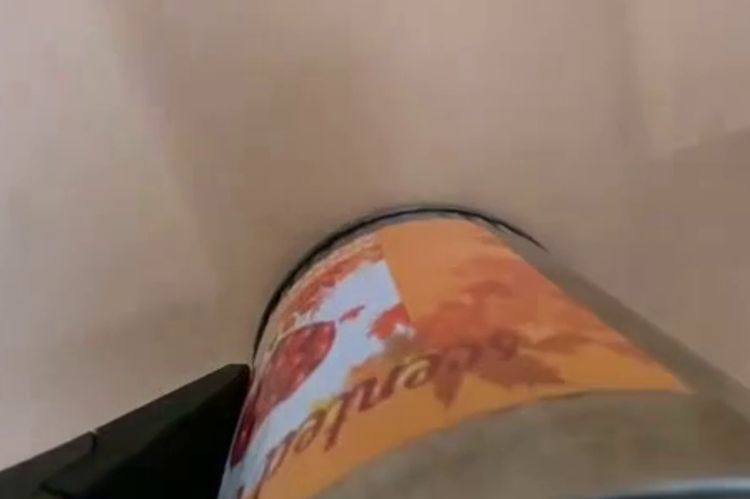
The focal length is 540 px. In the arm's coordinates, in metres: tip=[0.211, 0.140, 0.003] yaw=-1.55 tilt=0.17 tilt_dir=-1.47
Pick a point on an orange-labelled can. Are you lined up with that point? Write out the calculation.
Orange-labelled can: at (438, 384)
Going straight down, the gripper lands at: (429, 341)
Error right in the image ≈ -0.013 m
Error up in the image ≈ 0.023 m (as if seen from straight overhead; perspective puts the point's pixel below the landing spot)
Image right, in the arm's axes = (cos(yaw), sin(yaw)) = (cos(-1.55), sin(-1.55)) = (0.021, -1.000)
Image up, in the arm's axes = (-sin(yaw), cos(yaw)) = (1.000, 0.021)
Move = error right · image right + error up · image up = -0.013 · (0.021, -1.000) + 0.023 · (1.000, 0.021) = (0.023, 0.013) m
Target = tip + move = (0.211, 0.140) + (0.023, 0.013) = (0.234, 0.153) m
Distance to move = √(0.023² + 0.013²) = 0.026 m
Lined up (within 0.02 m)? 0.026 ≥ 0.02, so no
